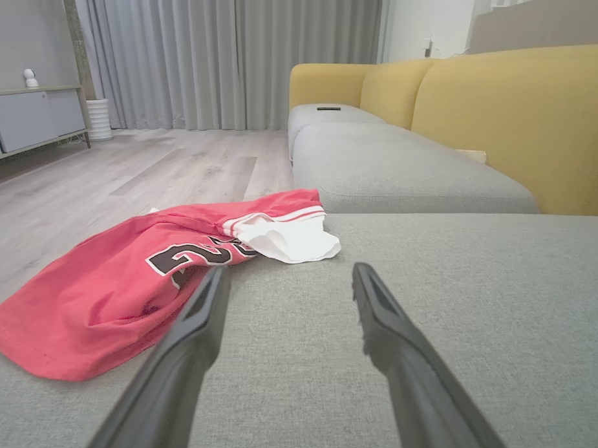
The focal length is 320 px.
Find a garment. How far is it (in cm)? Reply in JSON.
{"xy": [92, 311], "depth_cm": 25.1}
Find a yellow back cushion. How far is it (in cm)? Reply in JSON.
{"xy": [394, 78], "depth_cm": 190.0}
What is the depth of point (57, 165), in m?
2.234
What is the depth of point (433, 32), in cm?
206.5
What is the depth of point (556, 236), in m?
0.433
